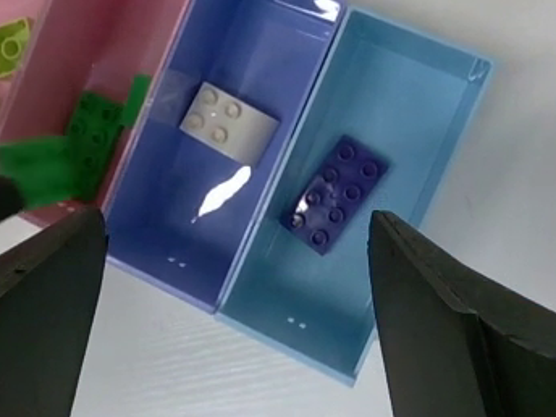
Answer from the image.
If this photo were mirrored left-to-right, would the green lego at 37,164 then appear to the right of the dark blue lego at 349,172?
yes

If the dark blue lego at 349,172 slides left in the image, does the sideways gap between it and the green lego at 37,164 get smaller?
yes

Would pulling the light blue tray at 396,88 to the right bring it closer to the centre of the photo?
no

